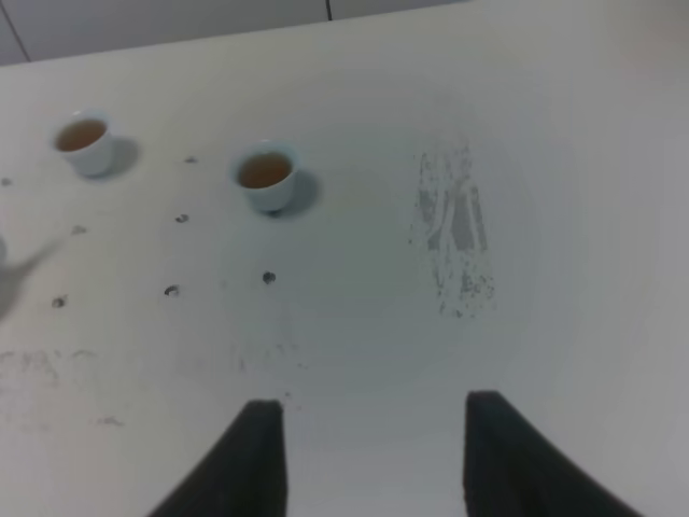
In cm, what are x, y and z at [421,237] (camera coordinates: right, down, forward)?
(5.6, -1.7, 49.6)

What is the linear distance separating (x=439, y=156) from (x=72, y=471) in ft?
1.176

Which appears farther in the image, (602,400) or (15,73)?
(15,73)

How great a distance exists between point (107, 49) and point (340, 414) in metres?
0.587

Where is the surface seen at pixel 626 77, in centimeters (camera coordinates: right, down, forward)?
(24.7, -16.2, 58.8)

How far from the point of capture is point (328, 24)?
0.708m

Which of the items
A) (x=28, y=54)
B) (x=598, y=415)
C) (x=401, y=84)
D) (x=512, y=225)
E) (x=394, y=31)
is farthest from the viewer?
(x=28, y=54)

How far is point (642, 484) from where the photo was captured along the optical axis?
361 millimetres

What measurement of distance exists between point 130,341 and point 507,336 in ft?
0.857

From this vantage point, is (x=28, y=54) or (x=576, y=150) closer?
(x=576, y=150)

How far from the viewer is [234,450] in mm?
95

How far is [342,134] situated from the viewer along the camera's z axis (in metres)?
0.586

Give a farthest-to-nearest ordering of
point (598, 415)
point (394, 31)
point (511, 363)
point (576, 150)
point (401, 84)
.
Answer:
point (394, 31), point (401, 84), point (576, 150), point (511, 363), point (598, 415)

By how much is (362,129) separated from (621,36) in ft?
0.877

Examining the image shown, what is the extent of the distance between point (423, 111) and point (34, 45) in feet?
1.639

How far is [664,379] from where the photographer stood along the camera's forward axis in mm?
399

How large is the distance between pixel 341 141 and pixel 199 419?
0.904 feet

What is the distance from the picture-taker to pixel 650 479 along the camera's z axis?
0.362m

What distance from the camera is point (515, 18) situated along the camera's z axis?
26.35 inches

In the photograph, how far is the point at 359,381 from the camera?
42.3 centimetres

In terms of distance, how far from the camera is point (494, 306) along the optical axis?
0.448m

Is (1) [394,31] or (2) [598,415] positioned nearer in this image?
(2) [598,415]

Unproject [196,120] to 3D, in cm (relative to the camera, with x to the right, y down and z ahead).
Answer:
(-14.4, -13.3, 62.7)
